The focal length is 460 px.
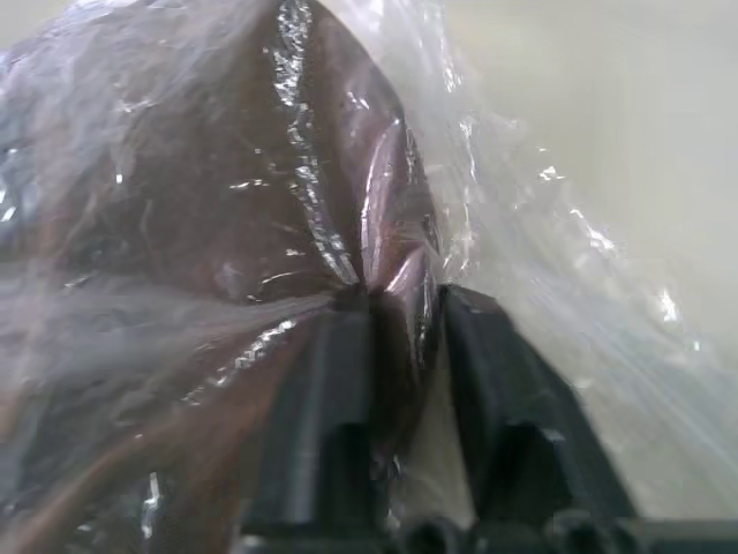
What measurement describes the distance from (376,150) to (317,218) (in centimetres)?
2.1

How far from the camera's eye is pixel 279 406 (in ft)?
0.220

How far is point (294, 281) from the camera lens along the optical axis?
106 mm

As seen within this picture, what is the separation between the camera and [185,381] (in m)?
0.098

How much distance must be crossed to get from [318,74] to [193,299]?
0.065 metres

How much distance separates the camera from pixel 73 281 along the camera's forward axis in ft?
0.371

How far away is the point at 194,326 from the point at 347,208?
0.044 meters

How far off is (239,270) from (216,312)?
0.036ft

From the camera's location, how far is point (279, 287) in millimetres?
106

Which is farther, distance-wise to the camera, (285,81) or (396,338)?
(285,81)

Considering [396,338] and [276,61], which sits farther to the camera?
[276,61]

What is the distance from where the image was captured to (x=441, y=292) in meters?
0.088

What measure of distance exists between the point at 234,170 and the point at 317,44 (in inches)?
1.58

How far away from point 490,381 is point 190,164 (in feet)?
0.298

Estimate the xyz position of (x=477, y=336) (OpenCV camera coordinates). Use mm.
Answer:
(18, 10, 74)

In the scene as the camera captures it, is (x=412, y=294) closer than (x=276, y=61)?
Yes

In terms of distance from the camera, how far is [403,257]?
9.2cm

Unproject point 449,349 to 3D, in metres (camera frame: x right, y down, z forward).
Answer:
(0.015, 0.013, 0.082)

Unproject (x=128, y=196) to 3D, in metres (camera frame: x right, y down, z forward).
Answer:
(-0.061, -0.020, 0.115)

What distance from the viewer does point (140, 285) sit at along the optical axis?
11.0cm

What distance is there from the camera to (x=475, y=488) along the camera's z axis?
0.073 m
